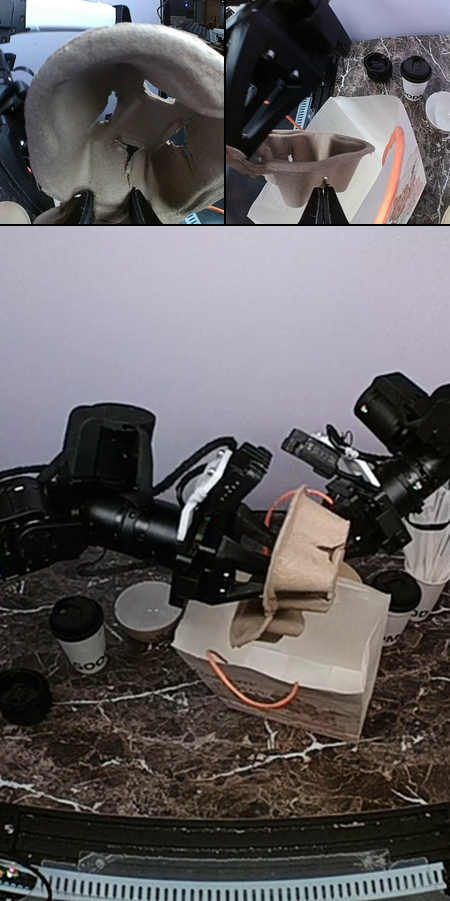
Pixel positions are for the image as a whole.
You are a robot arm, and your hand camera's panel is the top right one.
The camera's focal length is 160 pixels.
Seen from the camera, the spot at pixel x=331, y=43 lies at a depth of 3.5 in.
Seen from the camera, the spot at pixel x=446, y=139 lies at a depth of 14.6 in.
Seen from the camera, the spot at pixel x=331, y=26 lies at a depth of 3.3 in.
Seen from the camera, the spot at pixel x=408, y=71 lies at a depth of 14.6 in.
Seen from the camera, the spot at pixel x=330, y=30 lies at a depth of 3.3 in.
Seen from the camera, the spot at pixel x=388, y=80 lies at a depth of 20.7 in.
